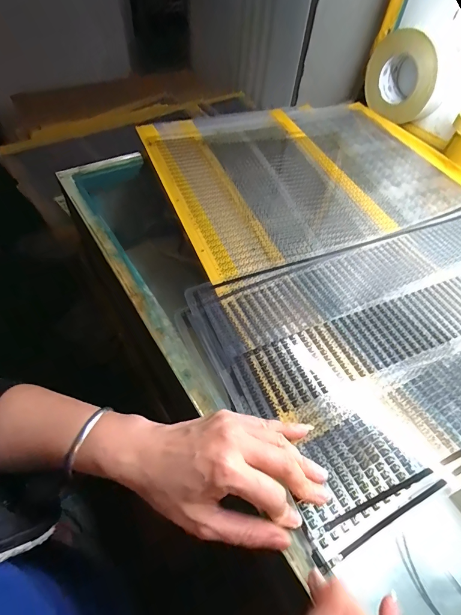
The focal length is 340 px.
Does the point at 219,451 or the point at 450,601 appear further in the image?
the point at 450,601

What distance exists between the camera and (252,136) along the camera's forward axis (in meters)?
0.580

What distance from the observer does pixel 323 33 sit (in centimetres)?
82.9

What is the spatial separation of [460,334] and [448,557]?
276 mm

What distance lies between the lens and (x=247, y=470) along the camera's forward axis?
0.740 ft

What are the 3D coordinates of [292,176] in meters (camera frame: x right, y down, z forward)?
(0.094, -0.198, 0.515)

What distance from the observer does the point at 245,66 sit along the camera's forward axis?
3.689 ft

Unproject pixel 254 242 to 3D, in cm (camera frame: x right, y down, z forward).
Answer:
(3.0, -8.0, 41.8)

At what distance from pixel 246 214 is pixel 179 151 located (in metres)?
0.178

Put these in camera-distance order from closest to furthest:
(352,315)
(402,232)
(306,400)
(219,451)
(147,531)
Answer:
(219,451)
(306,400)
(352,315)
(147,531)
(402,232)

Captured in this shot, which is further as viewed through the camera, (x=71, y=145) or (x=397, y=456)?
(x=71, y=145)

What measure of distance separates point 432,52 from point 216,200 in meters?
0.447

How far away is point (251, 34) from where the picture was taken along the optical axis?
1.033 metres

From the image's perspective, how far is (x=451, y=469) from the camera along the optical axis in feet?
0.875

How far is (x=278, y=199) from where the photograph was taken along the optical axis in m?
0.476

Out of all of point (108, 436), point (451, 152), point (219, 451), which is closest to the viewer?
point (219, 451)

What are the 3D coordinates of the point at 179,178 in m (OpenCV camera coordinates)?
(-0.074, -0.187, 0.490)

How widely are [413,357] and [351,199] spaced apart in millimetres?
261

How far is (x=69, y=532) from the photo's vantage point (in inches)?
15.22

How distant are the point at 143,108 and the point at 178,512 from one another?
3.847ft

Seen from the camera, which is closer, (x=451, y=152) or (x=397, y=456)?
(x=397, y=456)

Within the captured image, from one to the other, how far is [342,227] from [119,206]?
34.7 centimetres

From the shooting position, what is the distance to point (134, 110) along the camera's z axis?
3.489ft
